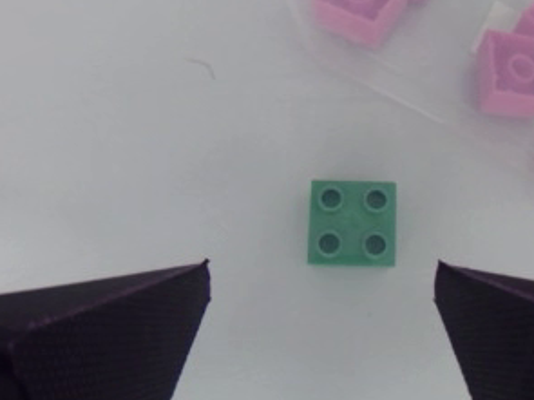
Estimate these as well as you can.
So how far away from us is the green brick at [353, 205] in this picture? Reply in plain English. I'd estimate 0.146 m.
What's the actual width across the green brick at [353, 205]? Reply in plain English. 0.030 m wide.
